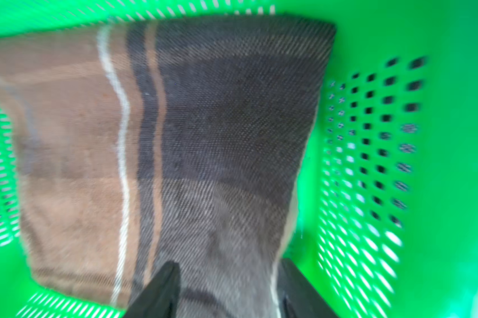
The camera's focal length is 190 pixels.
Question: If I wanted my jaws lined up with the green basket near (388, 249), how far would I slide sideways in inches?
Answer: Right 3.3 inches

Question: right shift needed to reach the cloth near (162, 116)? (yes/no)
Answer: No

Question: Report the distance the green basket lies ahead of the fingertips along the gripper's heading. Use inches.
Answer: 0.3 inches

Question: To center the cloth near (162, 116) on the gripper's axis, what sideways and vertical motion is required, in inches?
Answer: Left 1.8 inches; up 2.3 inches

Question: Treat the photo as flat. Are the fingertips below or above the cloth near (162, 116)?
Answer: Below

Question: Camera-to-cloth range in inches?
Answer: 5.6 inches

